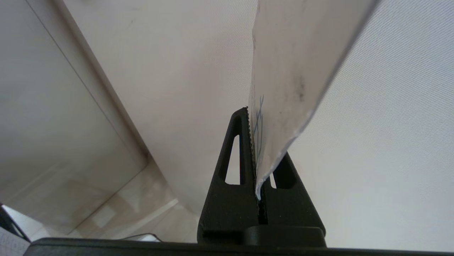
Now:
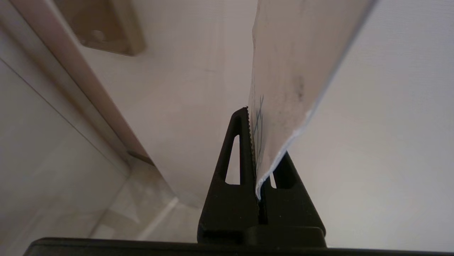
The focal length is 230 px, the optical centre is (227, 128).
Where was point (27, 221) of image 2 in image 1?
[39, 174]
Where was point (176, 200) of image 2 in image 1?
[176, 200]
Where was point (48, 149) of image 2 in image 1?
[70, 117]
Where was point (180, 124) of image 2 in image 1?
[140, 88]
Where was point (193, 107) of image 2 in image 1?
[139, 64]
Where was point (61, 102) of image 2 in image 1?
[90, 80]
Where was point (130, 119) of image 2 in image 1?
[111, 84]
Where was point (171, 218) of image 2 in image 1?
[167, 216]
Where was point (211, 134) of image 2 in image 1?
[163, 100]
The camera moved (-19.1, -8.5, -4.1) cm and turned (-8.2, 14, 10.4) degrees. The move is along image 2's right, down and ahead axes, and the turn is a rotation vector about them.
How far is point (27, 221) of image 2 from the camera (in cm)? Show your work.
Same point in image 1: (39, 174)
Lens distortion: small
Corrected for the turn = (39, 174) rotated by (8.2, -14, -10.4) degrees = (-58, 195)
Shift in x = -58 - 27 = -85 px
Pixels from centre = -58 - 227 = -285 px
Depth = (focal length × move right - pixels from centre × move ahead) / shift = (230 × (-19.1) - (-285) × (-4.1)) / (-85) = (-4393 - 1168.5) / (-85) = -5561.5 / (-85) = 65.4 cm
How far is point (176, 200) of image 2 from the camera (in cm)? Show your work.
Same point in image 1: (176, 200)
Lens distortion: small
Corrected for the turn = (176, 200) rotated by (8.2, -14, -10.4) degrees = (128, 183)
Shift in x = 128 - 176 = -48 px
Pixels from centre = 128 - 227 = -99 px
Depth = (focal length × move right - pixels from centre × move ahead) / shift = (230 × (-19.1) - (-99) × (-4.1)) / (-48) = (-4393 - 405.9) / (-48) = -4798.9 / (-48) = 100.0 cm
